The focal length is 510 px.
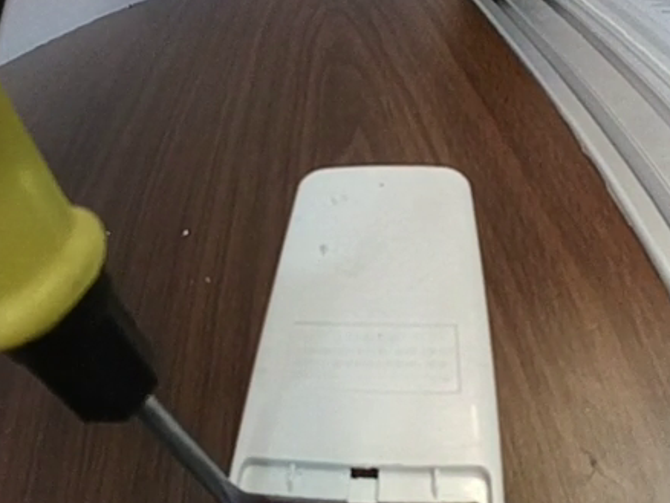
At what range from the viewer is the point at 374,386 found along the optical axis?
0.11 m

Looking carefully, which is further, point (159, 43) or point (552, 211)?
point (159, 43)

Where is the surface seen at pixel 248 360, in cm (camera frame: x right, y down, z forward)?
(-2.5, 3.1, 14.5)

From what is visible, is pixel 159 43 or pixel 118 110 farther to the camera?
pixel 159 43

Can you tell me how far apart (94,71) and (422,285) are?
37.3 cm

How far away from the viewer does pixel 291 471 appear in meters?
0.09

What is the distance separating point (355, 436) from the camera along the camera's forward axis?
0.10 metres

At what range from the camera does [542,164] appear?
0.17 meters

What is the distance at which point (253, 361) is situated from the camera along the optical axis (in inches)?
5.68

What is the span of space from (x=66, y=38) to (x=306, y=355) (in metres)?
0.57

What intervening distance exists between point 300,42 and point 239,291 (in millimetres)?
195

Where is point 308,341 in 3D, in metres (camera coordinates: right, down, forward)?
(-0.006, 0.021, 0.116)

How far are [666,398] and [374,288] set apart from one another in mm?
80

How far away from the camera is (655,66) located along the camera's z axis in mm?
202

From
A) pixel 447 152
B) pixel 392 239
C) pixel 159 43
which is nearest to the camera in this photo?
pixel 392 239

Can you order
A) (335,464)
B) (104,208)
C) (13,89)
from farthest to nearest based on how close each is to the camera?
(13,89) → (104,208) → (335,464)

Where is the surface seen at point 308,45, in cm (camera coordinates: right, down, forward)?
(-1.7, -12.4, 29.2)

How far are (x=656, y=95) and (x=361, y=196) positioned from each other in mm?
146

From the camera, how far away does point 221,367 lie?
0.14 meters

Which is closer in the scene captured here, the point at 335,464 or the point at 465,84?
the point at 335,464

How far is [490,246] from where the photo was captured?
0.502ft

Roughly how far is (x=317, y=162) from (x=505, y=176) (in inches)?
2.91

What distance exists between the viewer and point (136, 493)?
4.80 inches
